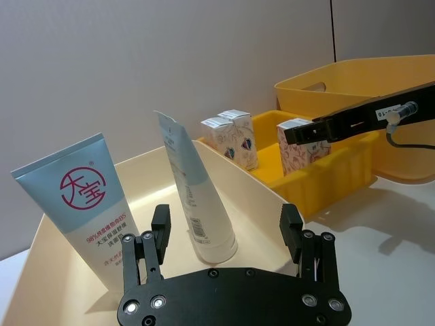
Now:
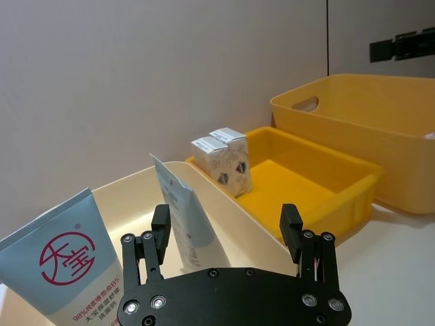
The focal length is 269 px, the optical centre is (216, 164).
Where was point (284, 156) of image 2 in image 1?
hidden
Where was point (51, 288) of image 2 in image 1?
[69, 210]
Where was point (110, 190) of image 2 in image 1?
[128, 165]
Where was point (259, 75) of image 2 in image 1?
[265, 61]
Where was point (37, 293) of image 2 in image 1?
[57, 211]
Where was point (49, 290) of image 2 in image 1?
[68, 211]
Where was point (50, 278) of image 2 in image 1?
[68, 201]
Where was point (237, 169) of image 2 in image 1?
[243, 145]
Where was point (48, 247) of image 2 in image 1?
[67, 176]
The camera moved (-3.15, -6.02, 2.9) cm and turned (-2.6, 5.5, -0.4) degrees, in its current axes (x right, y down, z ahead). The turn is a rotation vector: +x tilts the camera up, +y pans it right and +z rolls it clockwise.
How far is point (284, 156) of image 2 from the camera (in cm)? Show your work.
In image 1: hidden, so can't triangulate
Depth ≈ 48.6 cm
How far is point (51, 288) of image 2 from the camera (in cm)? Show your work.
In image 1: (69, 210)
Lens distortion: small
Without the rotation = (69, 210) rotated by (2.6, -5.5, 0.4) degrees = (34, 199)
Parallax in y = 199 - 288 = -89 px
Pixels from centre = 199 - 164 = 35 px
Depth = (focal length × move down - pixels from centre × move ahead) / parallax = (269 × (-6.02) - 35 × 2.9) / (-89) = (-1619.38 - 101.5) / (-89) = -1720.88 / (-89) = 19.3 cm
